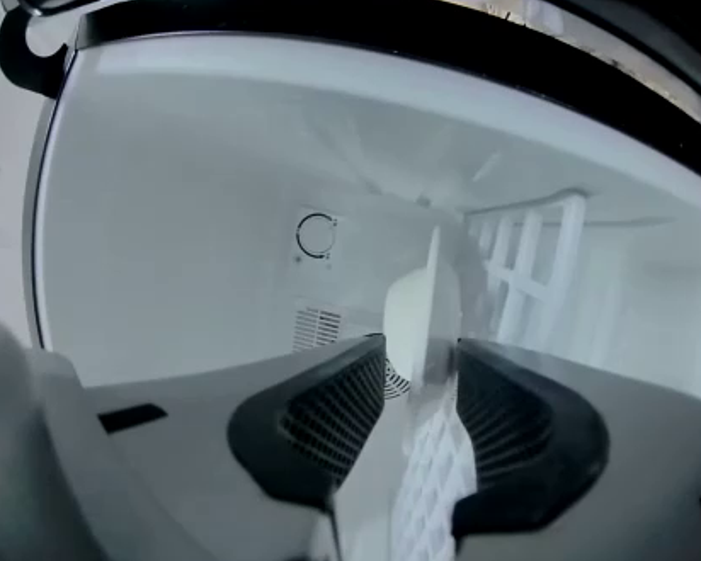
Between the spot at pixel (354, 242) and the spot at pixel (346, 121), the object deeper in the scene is the spot at pixel (354, 242).
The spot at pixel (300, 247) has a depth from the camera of 274 millimeters.
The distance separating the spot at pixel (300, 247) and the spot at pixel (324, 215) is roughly 42 millimeters.
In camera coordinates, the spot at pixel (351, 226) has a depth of 259 millimeters.
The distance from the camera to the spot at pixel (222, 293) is 292 millimeters.
